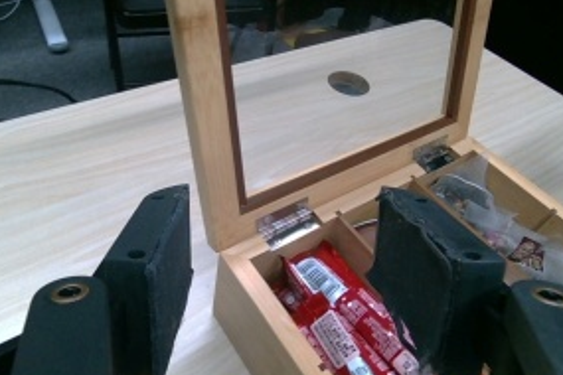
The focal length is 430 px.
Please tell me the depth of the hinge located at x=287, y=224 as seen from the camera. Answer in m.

About 0.256 m.

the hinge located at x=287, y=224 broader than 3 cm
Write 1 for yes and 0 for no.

0

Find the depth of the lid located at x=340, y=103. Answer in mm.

About 259 mm.

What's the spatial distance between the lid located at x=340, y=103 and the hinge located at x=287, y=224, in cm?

About 8.0 cm.

